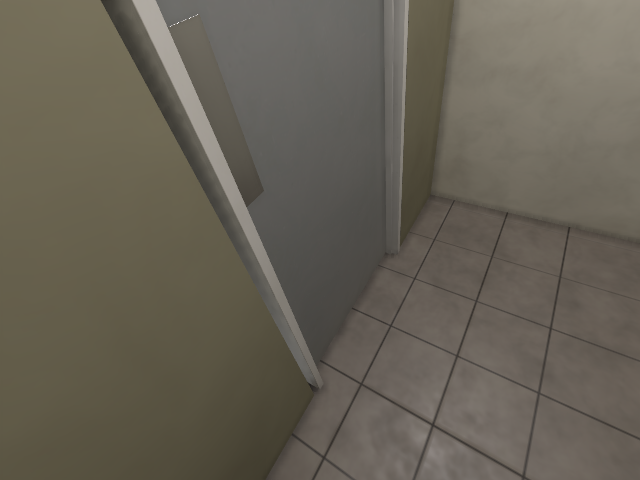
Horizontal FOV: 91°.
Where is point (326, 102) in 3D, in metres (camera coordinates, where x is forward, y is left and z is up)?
(0.846, -0.018, 0.371)

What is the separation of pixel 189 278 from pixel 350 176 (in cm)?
70.3

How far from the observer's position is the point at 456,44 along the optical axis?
1396 millimetres

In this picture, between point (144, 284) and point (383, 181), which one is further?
point (383, 181)

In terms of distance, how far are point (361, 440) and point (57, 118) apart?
4.259ft

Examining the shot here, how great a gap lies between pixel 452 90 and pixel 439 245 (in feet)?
2.595

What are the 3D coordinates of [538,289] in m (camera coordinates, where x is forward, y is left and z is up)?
(1.475, -1.028, -0.233)

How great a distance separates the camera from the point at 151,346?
53.7 centimetres

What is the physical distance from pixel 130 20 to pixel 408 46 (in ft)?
3.068

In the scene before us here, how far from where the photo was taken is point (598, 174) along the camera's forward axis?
144.6cm

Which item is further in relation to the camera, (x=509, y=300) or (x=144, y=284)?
(x=509, y=300)

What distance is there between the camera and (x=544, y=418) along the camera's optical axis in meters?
1.136

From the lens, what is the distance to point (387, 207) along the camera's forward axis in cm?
151.6

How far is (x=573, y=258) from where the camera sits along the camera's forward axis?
61.26 inches

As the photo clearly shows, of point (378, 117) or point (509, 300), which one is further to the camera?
point (509, 300)

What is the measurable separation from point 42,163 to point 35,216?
0.196 feet

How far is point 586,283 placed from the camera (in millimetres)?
1457

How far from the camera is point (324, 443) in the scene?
119.2 centimetres

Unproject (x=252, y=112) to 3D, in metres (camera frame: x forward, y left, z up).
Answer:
(0.639, 0.138, 0.260)

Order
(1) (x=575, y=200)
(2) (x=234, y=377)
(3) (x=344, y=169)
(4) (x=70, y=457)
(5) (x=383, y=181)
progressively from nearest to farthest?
1. (4) (x=70, y=457)
2. (2) (x=234, y=377)
3. (3) (x=344, y=169)
4. (5) (x=383, y=181)
5. (1) (x=575, y=200)

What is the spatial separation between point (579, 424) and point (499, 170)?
1.176 meters

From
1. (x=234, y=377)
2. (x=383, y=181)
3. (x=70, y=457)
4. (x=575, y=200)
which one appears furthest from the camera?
(x=575, y=200)

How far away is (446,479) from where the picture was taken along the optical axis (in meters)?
1.065
